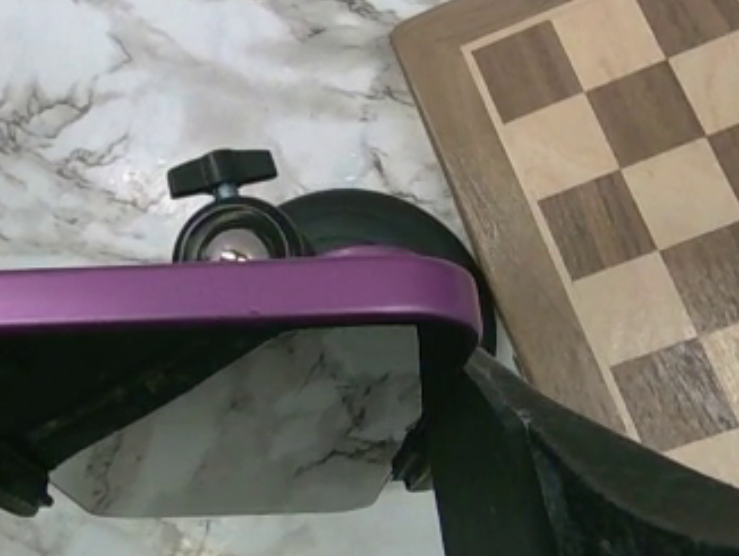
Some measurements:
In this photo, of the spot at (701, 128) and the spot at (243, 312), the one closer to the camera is the spot at (243, 312).
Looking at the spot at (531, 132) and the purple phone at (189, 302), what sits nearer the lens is the purple phone at (189, 302).
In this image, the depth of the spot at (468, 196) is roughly 32.7 centimeters.
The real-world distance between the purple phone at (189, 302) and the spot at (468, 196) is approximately 23.9 centimeters.
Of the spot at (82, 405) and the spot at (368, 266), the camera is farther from the spot at (82, 405).
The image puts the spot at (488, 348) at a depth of 33.5 centimeters.
